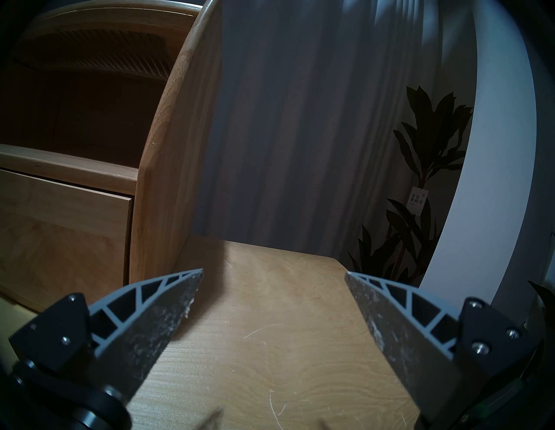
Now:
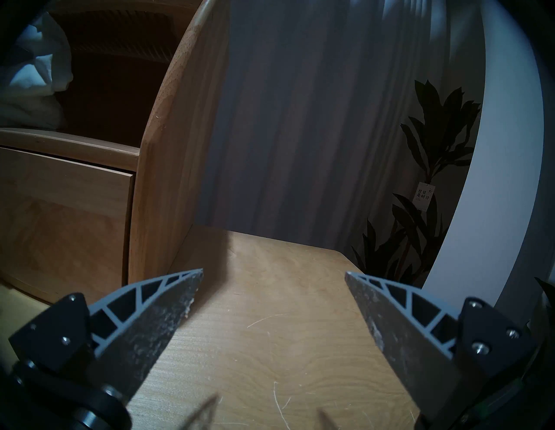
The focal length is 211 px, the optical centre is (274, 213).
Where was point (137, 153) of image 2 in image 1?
[135, 177]
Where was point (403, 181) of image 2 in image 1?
[396, 186]
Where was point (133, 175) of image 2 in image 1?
[131, 199]
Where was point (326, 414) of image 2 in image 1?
[322, 420]
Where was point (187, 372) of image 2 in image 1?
[187, 382]
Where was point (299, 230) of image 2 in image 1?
[295, 237]
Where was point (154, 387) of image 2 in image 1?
[156, 397]
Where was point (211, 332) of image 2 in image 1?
[209, 343]
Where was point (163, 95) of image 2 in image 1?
[158, 121]
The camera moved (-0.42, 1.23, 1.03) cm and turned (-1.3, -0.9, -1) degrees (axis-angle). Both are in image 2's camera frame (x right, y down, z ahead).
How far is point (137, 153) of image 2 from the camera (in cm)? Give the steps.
In image 1: (135, 177)
Lens distortion: too large to triangulate
Depth ~ 15.7 cm
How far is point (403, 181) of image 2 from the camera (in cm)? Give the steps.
In image 1: (396, 186)
Lens distortion: too large to triangulate
Depth ~ 119.8 cm
